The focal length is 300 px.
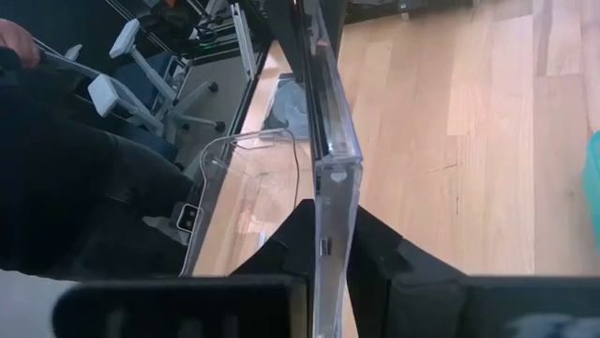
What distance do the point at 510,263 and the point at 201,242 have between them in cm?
44.6

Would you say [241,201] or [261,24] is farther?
[261,24]

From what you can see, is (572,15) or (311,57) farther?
(572,15)

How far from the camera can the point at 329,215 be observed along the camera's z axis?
7.4 cm

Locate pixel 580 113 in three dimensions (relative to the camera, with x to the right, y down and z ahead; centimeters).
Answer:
(31.8, -6.1, 33.5)

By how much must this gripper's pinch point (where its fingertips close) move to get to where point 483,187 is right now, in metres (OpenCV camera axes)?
(0.208, 0.005, 0.244)

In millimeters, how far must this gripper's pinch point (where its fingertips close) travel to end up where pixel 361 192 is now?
325

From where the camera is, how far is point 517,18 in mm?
417

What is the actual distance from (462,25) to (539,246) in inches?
13.09

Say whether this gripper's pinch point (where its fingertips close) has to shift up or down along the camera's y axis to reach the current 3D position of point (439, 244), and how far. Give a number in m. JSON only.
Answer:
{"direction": "down", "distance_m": 0.071}

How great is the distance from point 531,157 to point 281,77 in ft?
1.429

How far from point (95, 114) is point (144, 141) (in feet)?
0.908

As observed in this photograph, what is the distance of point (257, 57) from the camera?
659 millimetres

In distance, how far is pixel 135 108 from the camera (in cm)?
146.5

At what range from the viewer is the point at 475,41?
433mm

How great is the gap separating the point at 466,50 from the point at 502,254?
290mm

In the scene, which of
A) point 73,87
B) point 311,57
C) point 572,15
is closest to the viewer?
point 311,57

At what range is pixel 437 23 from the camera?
479mm

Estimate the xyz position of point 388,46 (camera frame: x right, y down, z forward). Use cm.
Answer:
(15.3, -20.5, 50.8)

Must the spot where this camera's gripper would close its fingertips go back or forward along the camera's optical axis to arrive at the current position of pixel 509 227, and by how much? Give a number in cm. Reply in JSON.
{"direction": "forward", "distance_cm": 21.5}

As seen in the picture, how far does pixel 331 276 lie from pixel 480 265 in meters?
0.313

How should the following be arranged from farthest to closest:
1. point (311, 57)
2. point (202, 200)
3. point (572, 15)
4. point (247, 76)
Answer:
1. point (247, 76)
2. point (202, 200)
3. point (572, 15)
4. point (311, 57)

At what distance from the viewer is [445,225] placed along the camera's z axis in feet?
1.165

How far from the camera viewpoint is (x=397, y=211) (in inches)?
15.33

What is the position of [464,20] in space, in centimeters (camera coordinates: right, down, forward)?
(25.5, -22.6, 45.7)

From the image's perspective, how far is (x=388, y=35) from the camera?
51.8 centimetres
